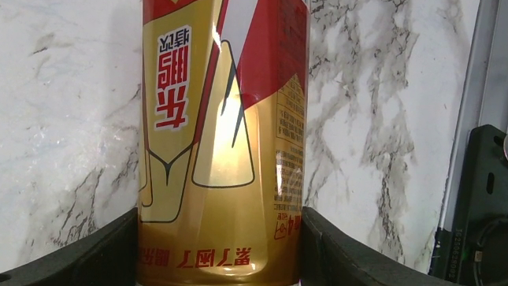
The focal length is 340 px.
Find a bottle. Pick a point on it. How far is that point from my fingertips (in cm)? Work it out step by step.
Where the fingertips would meet: pixel (219, 214), depth ≈ 14.9 cm
Bottle: pixel (227, 25), depth ≈ 11.6 cm
Ahead = object depth − fingertip depth = 11.6 − 14.9 = -3.3 cm
Right of the fingertips ≈ 0.4 cm
Down from the fingertips ≈ -6.8 cm
Straight-line distance = √(ahead² + right² + down²) = √((-3.3)² + 0.4² + (-6.8)²) = 7.6 cm
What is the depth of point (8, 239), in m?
0.148
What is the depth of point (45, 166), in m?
0.157
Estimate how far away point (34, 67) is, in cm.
16.3
